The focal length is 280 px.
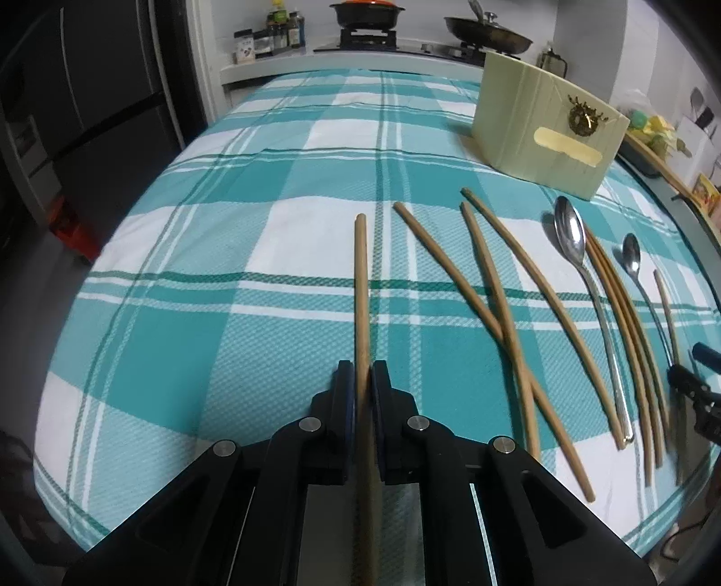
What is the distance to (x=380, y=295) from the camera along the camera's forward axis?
0.496 feet

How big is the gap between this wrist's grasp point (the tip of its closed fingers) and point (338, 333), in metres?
0.021

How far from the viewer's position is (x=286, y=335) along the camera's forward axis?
13.6 cm

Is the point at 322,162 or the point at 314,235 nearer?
the point at 314,235

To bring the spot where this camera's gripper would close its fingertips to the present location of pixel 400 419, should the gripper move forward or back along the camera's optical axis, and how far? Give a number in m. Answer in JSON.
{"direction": "back", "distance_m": 0.051}

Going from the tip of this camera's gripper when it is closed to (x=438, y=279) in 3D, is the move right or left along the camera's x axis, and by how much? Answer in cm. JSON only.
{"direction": "right", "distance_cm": 4.7}

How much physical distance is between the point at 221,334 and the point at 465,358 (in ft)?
0.417

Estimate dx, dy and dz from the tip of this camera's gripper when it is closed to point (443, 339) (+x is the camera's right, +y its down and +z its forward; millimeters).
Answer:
(43, -14, 6)

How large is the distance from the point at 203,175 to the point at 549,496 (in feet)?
1.072

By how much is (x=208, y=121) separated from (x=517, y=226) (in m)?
0.778

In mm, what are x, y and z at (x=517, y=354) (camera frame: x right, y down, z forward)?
(81, 29, 123)

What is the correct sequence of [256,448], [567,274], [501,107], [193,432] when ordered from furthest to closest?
1. [501,107]
2. [567,274]
3. [193,432]
4. [256,448]

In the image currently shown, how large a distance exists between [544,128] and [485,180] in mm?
86

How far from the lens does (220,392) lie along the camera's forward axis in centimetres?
11.7

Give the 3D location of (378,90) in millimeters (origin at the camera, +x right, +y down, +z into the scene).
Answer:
(37, -376, 402)

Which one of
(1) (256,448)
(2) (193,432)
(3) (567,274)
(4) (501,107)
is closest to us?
(1) (256,448)

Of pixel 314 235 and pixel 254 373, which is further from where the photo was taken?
pixel 314 235

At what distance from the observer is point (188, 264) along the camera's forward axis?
0.536 feet

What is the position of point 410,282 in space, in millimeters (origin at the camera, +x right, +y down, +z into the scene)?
(30, -9, 157)

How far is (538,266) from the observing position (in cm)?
16.7

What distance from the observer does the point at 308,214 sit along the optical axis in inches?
7.46

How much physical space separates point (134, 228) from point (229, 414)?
205 mm

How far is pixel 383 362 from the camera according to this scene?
119mm

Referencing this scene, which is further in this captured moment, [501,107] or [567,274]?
[501,107]

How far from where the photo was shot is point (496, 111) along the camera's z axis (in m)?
0.209

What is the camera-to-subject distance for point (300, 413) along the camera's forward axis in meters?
0.114

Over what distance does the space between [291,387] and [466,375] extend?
83 mm
